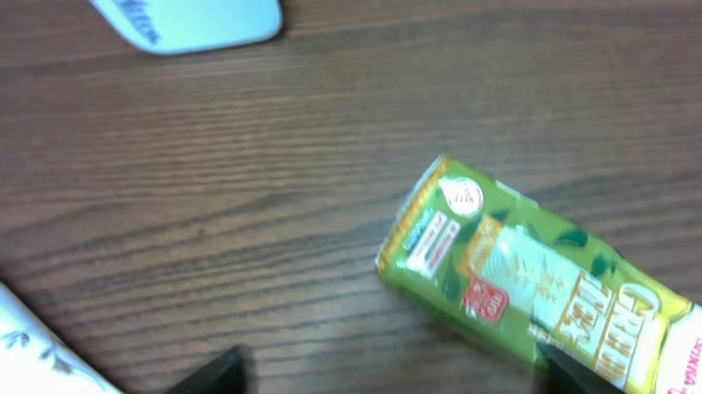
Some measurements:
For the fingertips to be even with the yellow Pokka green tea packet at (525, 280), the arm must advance 54 millimeters.
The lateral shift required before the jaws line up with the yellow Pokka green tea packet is 48 millimeters right.
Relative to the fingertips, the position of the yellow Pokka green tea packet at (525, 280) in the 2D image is higher.
